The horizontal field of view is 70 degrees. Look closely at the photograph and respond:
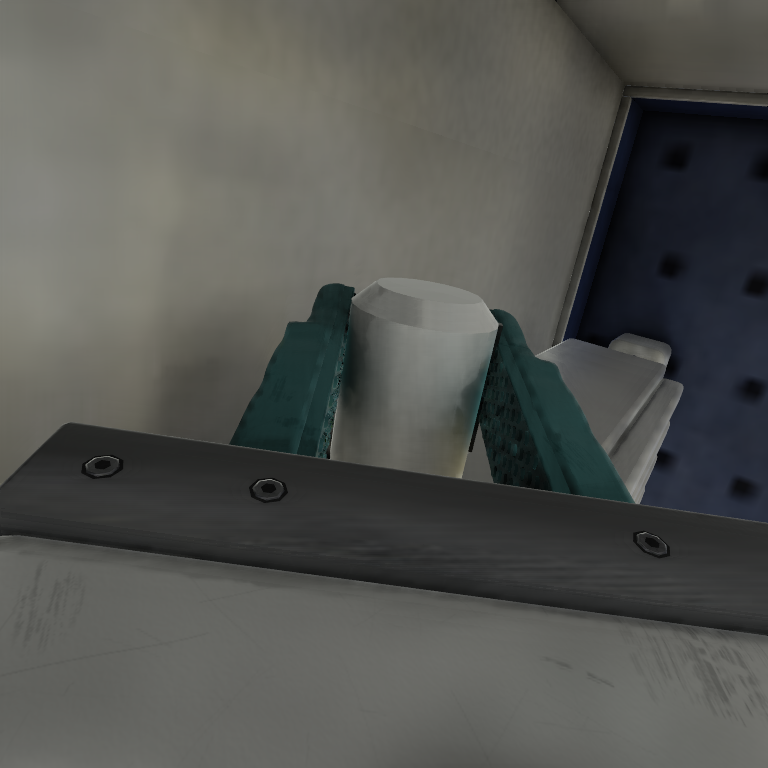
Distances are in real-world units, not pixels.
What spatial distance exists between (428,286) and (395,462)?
51 mm

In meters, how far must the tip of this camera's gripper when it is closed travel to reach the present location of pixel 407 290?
0.04

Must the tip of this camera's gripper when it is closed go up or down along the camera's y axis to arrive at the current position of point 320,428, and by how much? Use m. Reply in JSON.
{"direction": "down", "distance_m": 0.027}

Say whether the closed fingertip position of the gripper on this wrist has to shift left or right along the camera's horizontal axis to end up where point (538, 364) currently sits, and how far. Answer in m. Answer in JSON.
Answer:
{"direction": "right", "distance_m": 0.031}

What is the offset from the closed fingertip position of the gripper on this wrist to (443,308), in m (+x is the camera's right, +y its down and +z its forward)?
(0.005, -0.001, -0.047)

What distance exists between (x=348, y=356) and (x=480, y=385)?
37 mm

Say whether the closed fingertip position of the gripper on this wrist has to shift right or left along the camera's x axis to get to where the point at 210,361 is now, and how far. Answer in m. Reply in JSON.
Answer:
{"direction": "left", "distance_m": 0.078}

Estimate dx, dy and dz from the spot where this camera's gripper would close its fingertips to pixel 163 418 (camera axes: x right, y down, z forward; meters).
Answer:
(-0.092, 0.031, 0.019)

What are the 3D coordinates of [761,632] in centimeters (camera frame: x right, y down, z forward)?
(4.4, 2.9, 6.4)

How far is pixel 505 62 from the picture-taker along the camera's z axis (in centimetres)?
33.1

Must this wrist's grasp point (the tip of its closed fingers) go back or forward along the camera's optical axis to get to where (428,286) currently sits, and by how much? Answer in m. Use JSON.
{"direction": "back", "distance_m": 0.028}

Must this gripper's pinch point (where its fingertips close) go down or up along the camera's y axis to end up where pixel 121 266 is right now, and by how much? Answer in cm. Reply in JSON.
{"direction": "up", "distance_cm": 1.9}

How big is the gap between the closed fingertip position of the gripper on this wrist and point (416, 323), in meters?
0.05

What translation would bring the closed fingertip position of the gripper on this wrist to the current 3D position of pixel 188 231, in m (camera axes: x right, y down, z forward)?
(-0.077, -0.034, 0.002)

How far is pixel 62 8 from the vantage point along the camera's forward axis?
0.14m

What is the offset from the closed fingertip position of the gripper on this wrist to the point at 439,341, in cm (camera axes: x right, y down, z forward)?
(0.4, 0.8, -4.9)

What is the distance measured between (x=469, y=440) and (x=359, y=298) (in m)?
0.05

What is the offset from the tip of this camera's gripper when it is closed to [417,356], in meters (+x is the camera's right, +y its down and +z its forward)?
(-0.001, 0.011, -0.048)

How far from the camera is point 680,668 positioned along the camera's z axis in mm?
54

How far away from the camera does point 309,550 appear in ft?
0.20
